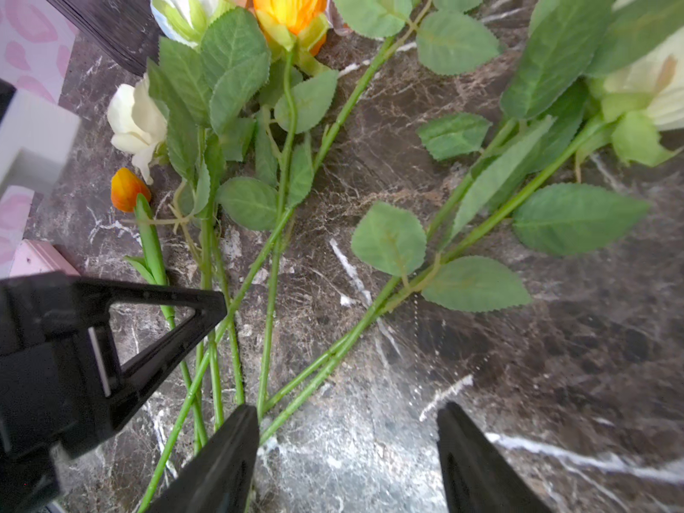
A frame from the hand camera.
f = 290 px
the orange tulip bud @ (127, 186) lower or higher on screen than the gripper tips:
higher
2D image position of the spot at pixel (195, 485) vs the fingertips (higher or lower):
lower
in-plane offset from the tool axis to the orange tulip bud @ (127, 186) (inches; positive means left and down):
[+8.7, -0.7]
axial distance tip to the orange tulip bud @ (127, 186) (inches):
8.9
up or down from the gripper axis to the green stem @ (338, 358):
down
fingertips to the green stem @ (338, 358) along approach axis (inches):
2.9
